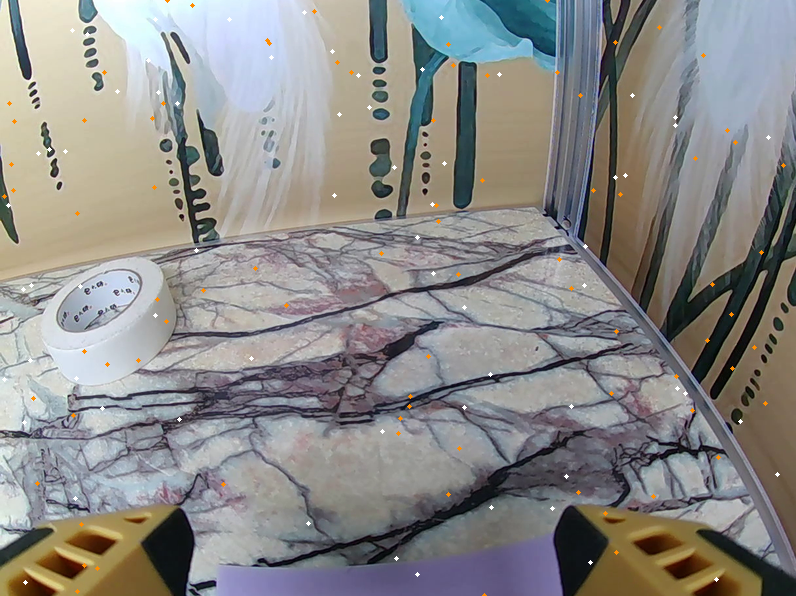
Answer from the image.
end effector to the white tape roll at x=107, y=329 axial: 15.8cm
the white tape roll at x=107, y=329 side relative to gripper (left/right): left
